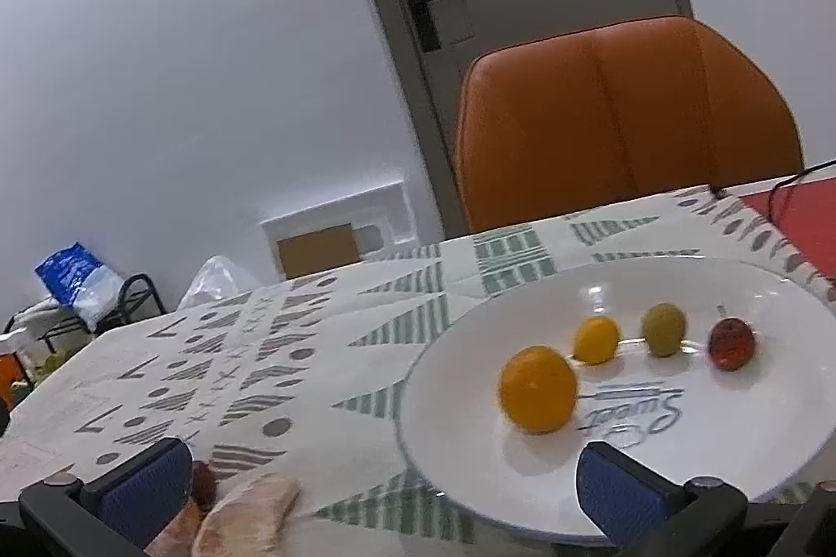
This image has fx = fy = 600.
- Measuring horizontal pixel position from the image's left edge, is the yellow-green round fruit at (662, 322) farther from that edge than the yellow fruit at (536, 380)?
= yes
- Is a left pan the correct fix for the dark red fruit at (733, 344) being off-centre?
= no
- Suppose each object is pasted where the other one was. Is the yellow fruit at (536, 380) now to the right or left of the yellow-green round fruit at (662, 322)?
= right
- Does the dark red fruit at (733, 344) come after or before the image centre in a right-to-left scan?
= before
